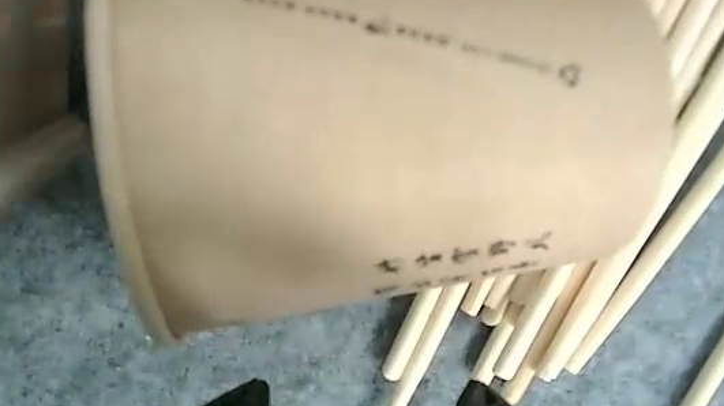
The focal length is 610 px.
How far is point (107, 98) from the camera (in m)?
0.084
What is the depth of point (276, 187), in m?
0.090
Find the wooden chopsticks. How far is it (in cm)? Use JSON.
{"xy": [513, 330], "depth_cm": 16.7}
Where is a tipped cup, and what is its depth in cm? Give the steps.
Pixel: (389, 139)
Edge pixels: (96, 151), (670, 151)
Span in the image = 670 - 96 = 574 px
Actual span ≈ 9.2 cm
Depth = focal length * actual span / span in the image = 610 * 9.2 / 574 = 9.8 cm
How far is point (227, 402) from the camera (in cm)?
12.0
